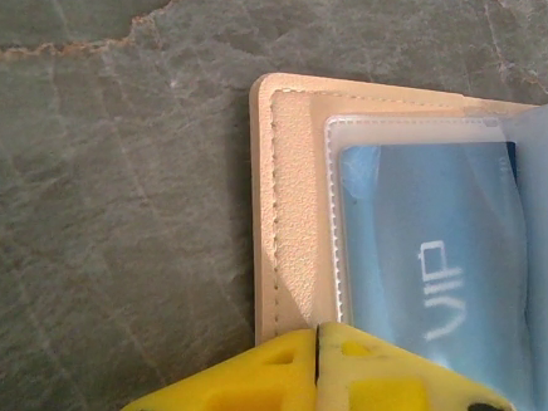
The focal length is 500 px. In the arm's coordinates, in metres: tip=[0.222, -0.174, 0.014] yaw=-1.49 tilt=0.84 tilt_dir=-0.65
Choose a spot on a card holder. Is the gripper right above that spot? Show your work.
Card holder: pixel (293, 206)
Where the gripper would land: (308, 345)
Offset right in the picture ≈ -0.007 m
Offset up in the picture ≈ 0.027 m
Picture right, in the arm's axes = (cos(yaw), sin(yaw)) = (cos(-1.49), sin(-1.49)) = (0.081, -0.997)
Picture up, in the arm's axes = (-sin(yaw), cos(yaw)) = (0.997, 0.081)
Move = offset right × picture right + offset up × picture up = -0.007 × (0.081, -0.997) + 0.027 × (0.997, 0.081) = (0.026, 0.009) m
Goal = tip + move = (0.222, -0.174) + (0.026, 0.009) = (0.248, -0.165) m
Distance to move = √(0.026² + 0.009²) = 0.028 m
Lined up (within 0.02 m)? 0.028 ≥ 0.02, so no
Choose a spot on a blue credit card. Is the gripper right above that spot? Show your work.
Blue credit card: pixel (440, 243)
Where the gripper would land: (308, 345)
Offset right in the picture ≈ 0.029 m
Offset up in the picture ≈ 0.020 m
Picture right, in the arm's axes = (cos(yaw), sin(yaw)) = (cos(-1.49), sin(-1.49)) = (0.081, -0.997)
Picture up, in the arm's axes = (-sin(yaw), cos(yaw)) = (0.997, 0.081)
Move = offset right × picture right + offset up × picture up = 0.029 × (0.081, -0.997) + 0.020 × (0.997, 0.081) = (0.022, -0.027) m
Goal = tip + move = (0.222, -0.174) + (0.022, -0.027) = (0.244, -0.201) m
Distance to move = √(0.022² + (-0.027)²) = 0.035 m
Lined up (within 0.02 m)? 0.035 ≥ 0.02, so no
